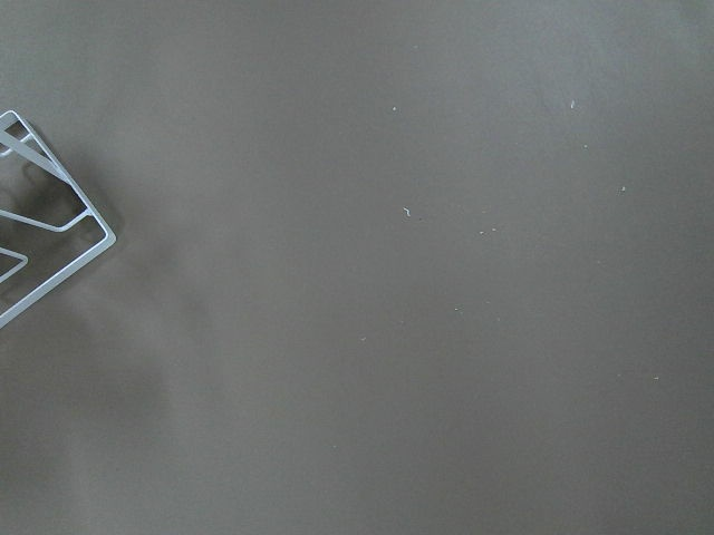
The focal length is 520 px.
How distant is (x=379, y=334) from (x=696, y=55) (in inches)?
14.21

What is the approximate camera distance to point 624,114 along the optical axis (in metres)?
0.429

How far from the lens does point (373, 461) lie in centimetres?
38.2

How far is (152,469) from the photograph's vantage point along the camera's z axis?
37.7 cm

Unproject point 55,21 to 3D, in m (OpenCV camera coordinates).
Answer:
(-0.252, -0.208, 0.430)

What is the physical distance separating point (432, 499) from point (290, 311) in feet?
0.569

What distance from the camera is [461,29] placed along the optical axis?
0.438 metres

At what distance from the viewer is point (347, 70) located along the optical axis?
1.410ft

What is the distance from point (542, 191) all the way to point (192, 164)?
281 millimetres

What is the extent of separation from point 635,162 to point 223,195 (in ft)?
1.096

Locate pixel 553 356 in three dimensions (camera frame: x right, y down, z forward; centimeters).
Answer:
(15.0, 6.5, 39.7)

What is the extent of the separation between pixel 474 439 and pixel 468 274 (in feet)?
0.407

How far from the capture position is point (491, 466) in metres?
0.383

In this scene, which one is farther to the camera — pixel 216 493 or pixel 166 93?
pixel 166 93

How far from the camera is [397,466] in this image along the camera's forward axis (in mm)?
381

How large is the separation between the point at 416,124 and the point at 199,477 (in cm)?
31.9

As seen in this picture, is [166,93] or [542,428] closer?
[542,428]

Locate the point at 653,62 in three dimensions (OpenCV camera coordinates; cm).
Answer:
(25.0, -17.6, 43.7)

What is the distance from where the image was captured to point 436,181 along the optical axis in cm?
41.6

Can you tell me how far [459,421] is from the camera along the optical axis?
1.271ft
